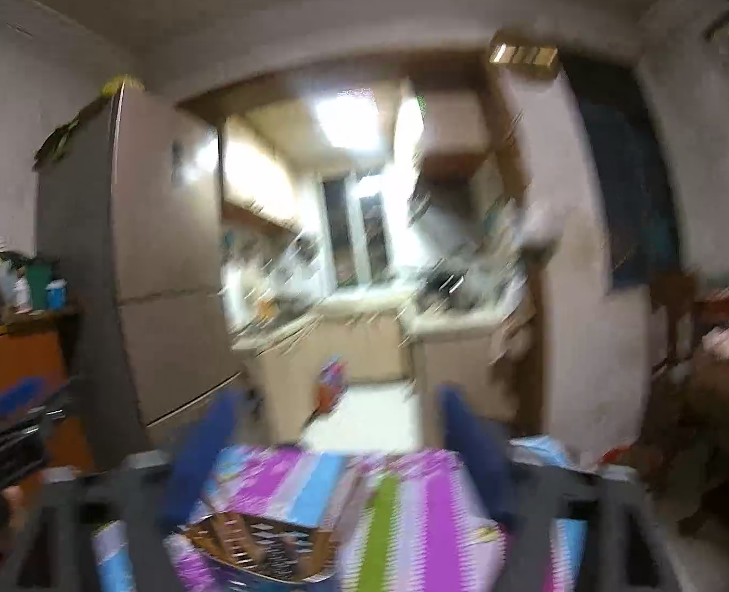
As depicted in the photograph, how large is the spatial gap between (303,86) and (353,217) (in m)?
2.18

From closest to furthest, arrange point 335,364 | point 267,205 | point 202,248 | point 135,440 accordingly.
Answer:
point 135,440
point 202,248
point 267,205
point 335,364

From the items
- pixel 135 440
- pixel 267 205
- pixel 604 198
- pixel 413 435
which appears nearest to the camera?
pixel 135 440

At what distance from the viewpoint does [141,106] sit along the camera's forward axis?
763 mm

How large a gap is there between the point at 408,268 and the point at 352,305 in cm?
78.6

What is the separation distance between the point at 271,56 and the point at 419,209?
166.5 centimetres

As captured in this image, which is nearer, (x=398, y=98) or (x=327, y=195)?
(x=398, y=98)

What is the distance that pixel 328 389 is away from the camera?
263.0 cm

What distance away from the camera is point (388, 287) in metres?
3.64

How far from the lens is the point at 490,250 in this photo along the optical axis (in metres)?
2.00

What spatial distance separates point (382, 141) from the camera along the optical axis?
3.01m

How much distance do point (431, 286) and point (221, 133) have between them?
1687 millimetres

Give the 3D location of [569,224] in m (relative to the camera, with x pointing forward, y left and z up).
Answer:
(1.238, -0.901, 0.316)

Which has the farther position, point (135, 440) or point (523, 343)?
point (523, 343)

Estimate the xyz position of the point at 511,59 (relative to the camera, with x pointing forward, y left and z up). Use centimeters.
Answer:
(119.0, -72.9, 113.7)

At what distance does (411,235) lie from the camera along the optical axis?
11.595 ft

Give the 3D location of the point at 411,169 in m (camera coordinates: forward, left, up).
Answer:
(2.090, -0.319, 0.843)

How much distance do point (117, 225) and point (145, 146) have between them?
0.30 m

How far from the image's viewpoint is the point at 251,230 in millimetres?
2971

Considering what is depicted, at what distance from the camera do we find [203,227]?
3.716ft

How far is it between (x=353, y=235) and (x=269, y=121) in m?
1.65

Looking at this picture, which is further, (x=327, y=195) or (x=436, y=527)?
(x=327, y=195)

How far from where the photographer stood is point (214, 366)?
110.3 centimetres
